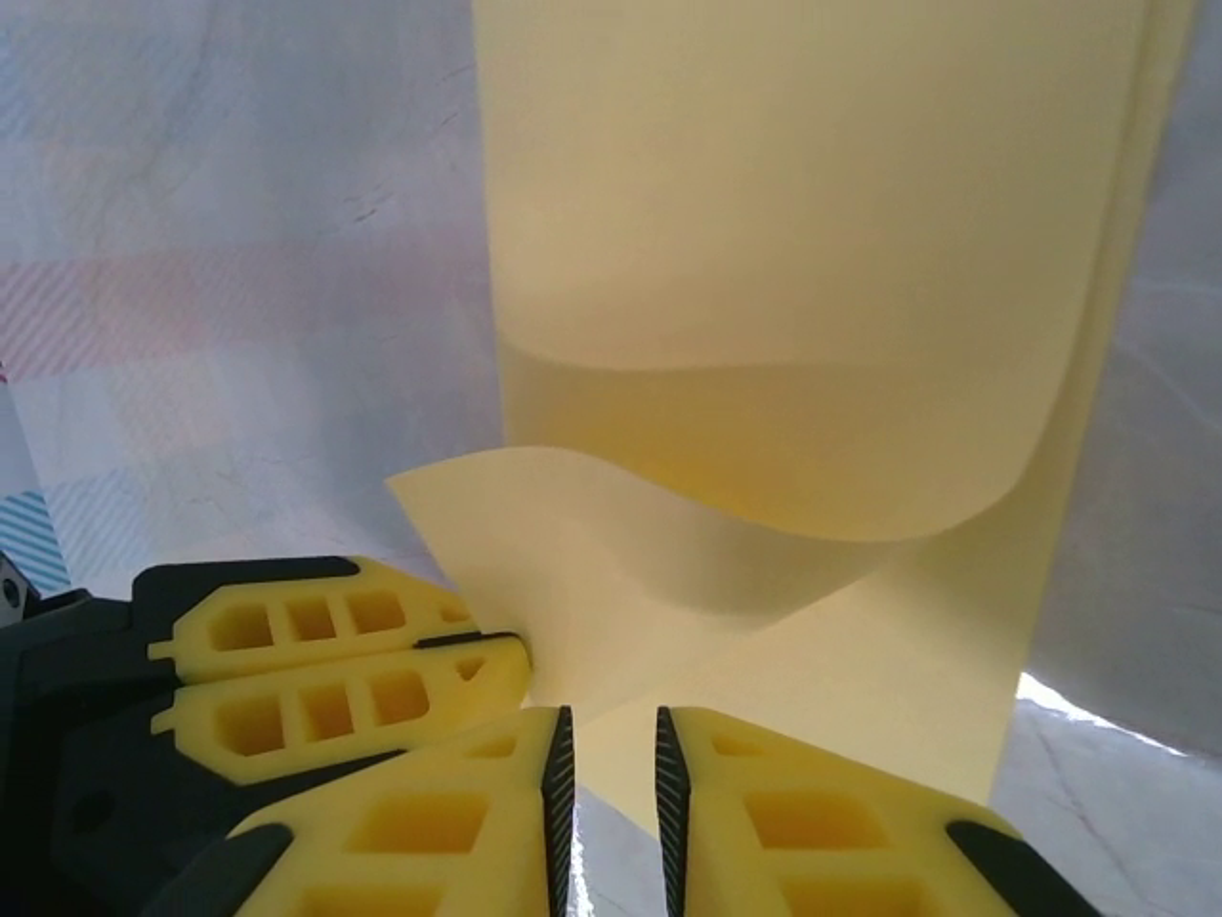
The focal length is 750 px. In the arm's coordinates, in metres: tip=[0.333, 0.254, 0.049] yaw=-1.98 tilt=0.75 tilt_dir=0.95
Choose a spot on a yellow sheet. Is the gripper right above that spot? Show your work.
Yellow sheet: pixel (808, 239)
Where the gripper would land: (766, 629)
Offset right in the image: about 0.002 m
Offset up in the image: about 0.059 m
Image right, in the arm's axes = (cos(yaw), sin(yaw)) = (cos(-1.98), sin(-1.98)) = (-0.398, -0.917)
Image up, in the arm's axes = (-sin(yaw), cos(yaw)) = (0.917, -0.398)
Move = offset right * image right + offset up * image up = 0.002 * (-0.398, -0.917) + 0.059 * (0.917, -0.398) = (0.053, -0.025) m
Goal = tip + move = (0.333, 0.254) + (0.053, -0.025) = (0.386, 0.229) m
Distance to move = sqrt(0.053^2 + (-0.025)^2) = 0.059 m
Lined up (within 0.02 m)? 0.059 >= 0.02, so no
